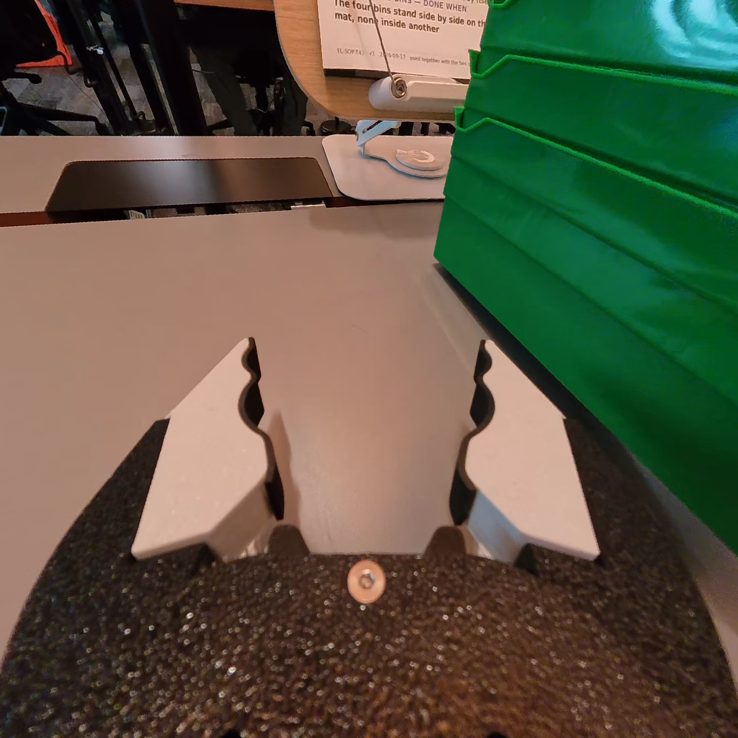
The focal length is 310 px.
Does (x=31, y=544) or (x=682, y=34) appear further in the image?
(x=31, y=544)

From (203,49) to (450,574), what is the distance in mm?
1752

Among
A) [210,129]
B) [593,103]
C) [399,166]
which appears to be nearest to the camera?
[593,103]

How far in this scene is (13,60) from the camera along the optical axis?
4.269 feet

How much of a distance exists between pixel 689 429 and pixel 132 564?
189mm

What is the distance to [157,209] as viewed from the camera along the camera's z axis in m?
0.296

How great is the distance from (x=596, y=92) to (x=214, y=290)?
9.62 inches

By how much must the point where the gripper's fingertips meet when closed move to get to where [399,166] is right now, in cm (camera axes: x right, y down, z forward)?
(3.6, -22.7, 21.6)

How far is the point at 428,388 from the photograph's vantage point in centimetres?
20.3

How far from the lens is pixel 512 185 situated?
0.573 ft

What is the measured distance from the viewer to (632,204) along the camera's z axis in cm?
12.8

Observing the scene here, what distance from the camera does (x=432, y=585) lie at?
0.162ft

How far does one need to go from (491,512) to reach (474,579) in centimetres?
1.8

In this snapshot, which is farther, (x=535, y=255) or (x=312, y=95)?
(x=312, y=95)

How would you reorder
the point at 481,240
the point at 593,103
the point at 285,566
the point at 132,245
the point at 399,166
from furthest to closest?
the point at 399,166 > the point at 132,245 > the point at 481,240 > the point at 593,103 > the point at 285,566

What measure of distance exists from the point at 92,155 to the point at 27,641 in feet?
1.508

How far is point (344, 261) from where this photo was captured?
27.1 cm

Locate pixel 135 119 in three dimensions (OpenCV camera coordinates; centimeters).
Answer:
(-105.6, -112.7, 140.0)

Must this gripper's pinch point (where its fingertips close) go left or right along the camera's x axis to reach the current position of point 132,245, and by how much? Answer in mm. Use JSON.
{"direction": "left", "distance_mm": 194}

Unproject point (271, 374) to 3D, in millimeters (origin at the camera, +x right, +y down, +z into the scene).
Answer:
(-62, 3, 198)

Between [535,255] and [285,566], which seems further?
[535,255]

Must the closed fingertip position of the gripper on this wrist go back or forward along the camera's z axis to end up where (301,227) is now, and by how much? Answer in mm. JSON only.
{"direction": "forward", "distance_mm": 141}

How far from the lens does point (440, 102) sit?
233 millimetres

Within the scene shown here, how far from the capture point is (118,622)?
1.91 inches

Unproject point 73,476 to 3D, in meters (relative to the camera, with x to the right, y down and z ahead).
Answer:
(-0.145, 0.053, 0.153)

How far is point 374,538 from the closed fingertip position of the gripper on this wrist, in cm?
9.7

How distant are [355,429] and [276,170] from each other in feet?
1.068
